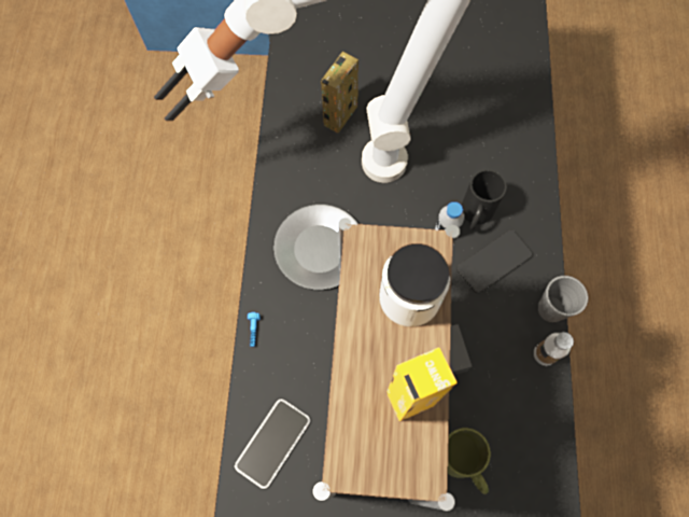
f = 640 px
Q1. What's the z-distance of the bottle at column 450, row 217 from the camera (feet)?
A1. 4.1 feet

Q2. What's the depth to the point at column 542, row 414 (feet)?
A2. 4.0 feet

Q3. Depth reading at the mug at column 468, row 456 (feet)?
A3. 3.9 feet

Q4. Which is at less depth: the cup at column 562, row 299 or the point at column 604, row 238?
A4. the cup at column 562, row 299

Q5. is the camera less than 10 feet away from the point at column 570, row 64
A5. yep

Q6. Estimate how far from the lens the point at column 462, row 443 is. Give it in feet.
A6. 3.9 feet

